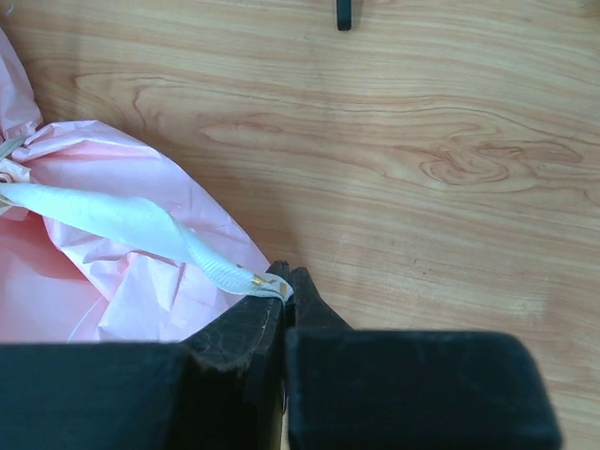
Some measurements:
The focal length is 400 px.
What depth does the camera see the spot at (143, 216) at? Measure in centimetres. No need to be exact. approx. 18 centimetres
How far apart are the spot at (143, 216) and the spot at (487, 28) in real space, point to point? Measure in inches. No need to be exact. approx. 8 inches
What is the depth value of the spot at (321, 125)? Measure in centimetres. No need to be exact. approx. 22 centimetres
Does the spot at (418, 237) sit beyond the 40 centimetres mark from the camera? nope
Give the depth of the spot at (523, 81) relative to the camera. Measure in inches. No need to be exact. approx. 8 inches
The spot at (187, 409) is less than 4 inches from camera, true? yep
